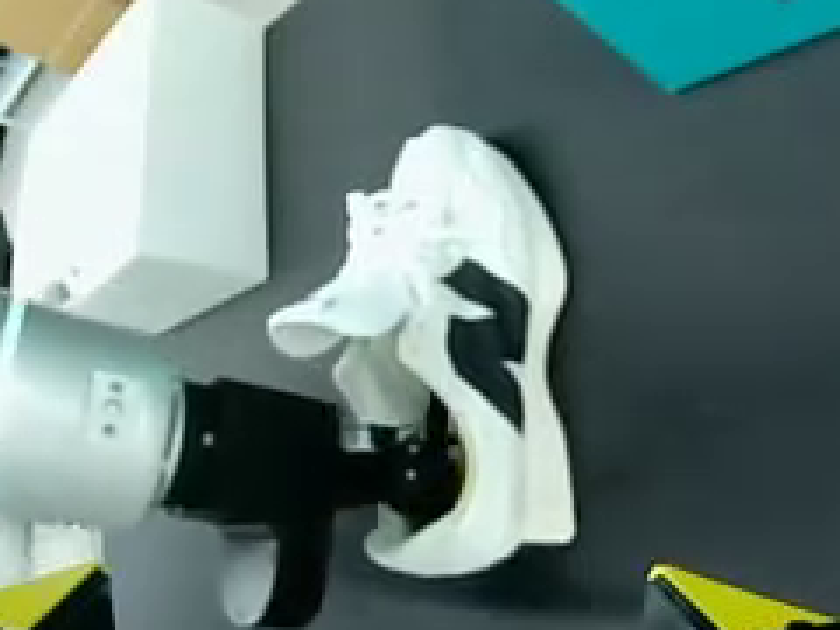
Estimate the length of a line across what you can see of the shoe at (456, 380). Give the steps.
Actual span ≈ 23.3 cm
Edge pixels: (372, 193), (529, 541)
Span in pixels = √((529 − 372)² + (541 − 193)²) = 382 px
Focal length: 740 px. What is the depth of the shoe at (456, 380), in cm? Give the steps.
Distance from the camera = focal length × actual span / span in pixels = 740 × 23.3 / 382 = 45.1 cm
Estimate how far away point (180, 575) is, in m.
0.74
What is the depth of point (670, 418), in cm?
39.2
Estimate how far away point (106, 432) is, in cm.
28.3
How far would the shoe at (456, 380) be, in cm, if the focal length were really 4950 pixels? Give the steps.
Distance from the camera = focal length × actual span / span in pixels = 4950 × 23.3 / 382 = 301.9 cm
